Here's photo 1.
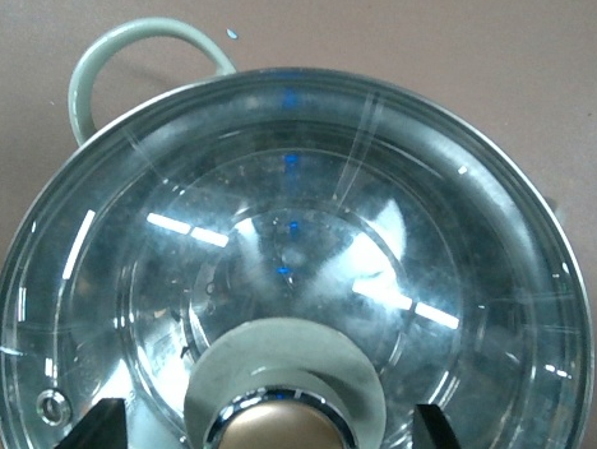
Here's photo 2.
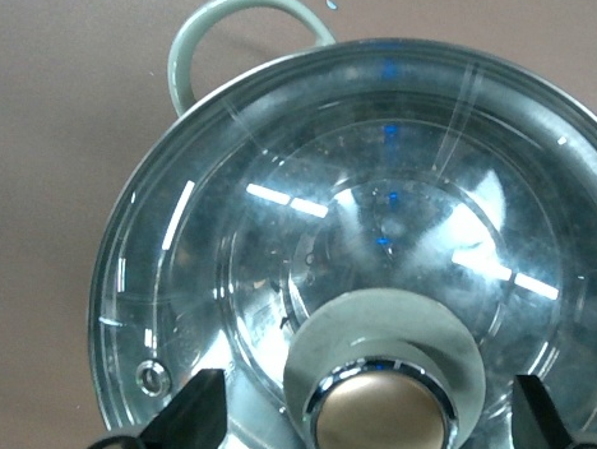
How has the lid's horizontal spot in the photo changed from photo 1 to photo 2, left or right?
right
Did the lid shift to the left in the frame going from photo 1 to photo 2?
no
